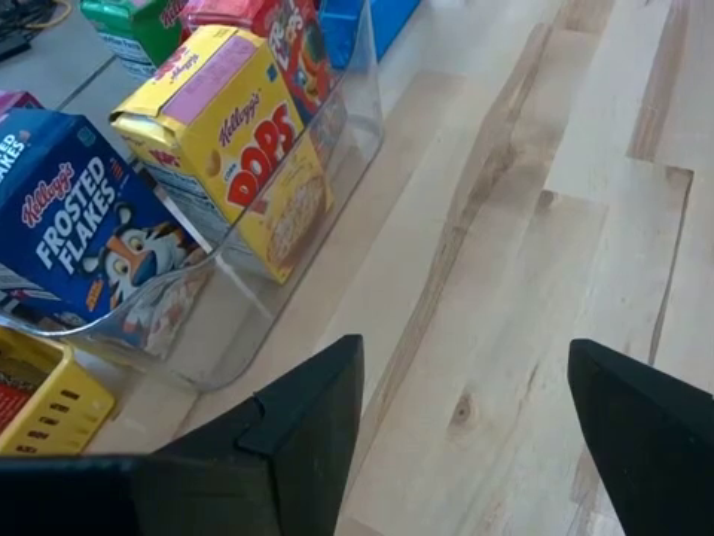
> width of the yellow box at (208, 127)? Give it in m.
0.078 m
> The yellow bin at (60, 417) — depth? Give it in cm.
23.8 cm
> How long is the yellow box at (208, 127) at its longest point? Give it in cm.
12.5 cm
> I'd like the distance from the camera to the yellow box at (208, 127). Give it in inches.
8.3 in
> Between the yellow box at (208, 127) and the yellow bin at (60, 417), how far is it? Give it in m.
0.164 m
